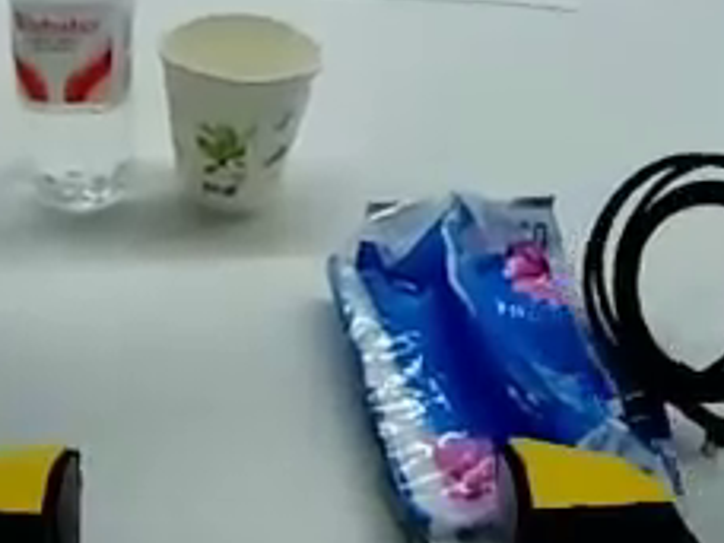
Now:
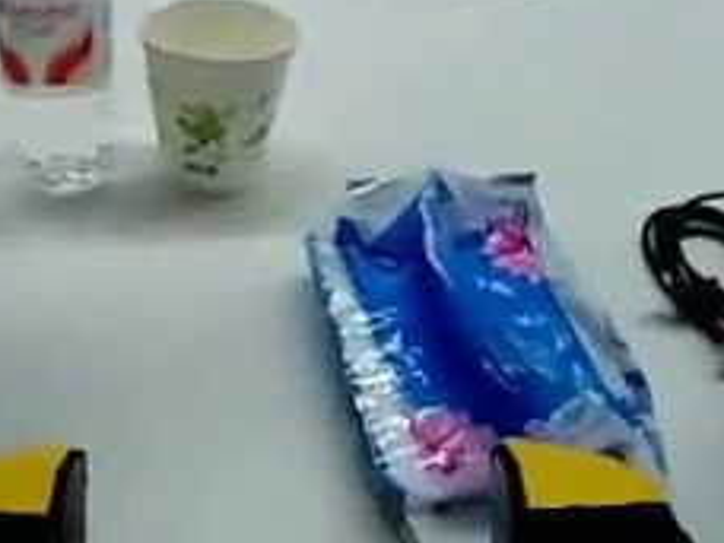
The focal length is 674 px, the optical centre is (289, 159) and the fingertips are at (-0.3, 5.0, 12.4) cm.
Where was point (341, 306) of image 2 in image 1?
[363, 330]
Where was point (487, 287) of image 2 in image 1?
[507, 311]
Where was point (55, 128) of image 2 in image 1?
[72, 145]
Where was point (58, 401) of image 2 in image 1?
[73, 423]
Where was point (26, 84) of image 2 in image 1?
[44, 100]
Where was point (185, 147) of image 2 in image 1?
[204, 167]
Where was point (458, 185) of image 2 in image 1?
[479, 209]
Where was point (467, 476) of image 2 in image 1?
[492, 502]
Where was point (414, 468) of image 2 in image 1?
[438, 495]
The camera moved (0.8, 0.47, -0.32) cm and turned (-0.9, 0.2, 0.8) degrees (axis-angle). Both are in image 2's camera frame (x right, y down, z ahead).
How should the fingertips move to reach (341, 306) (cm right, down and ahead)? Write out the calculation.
In image 1: (363, 330)
Lens distortion: small
Without the rotation = (363, 330) rotated by (0.9, -0.2, -0.8) degrees = (363, 318)
Parallax in x = 363 - 341 = 22 px
Pixels from centre = 363 - 289 = 74 px
Depth = (focal length * move right - pixels from centre * move ahead) / parallax = (674 * 0.8 - 74 * (-0.32)) / 22 = (539.2 - (-23.68)) / 22 = 562.88 / 22 = 25.6 cm
Right of the camera = (x - centre x) * depth / focal length = (341 - 289) * 25.6 / 674 = 2.0 cm
Down from the camera = (y - centre y) * depth / focal length = (306 - 159) * 25.6 / 674 = 5.6 cm
From the fingertips = (right, down, depth) - fingertips = (2.0, 5.6, 25.6) - (-0.3, 5.0, 12.4) = (2.3, 0.6, 13.2) cm
Between the fingers? no
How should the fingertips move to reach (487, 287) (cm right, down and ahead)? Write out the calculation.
In image 1: (507, 311)
Lens distortion: too large to triangulate
Depth by eye: about 26.6 cm
Right of the camera: about 8.2 cm
Down from the camera: about 5.3 cm
From the fingertips = (right, down, depth) - fingertips = (8.2, 5.3, 26.6) - (-0.3, 5.0, 12.4) = (8.5, 0.3, 14.2) cm
Between the fingers? no
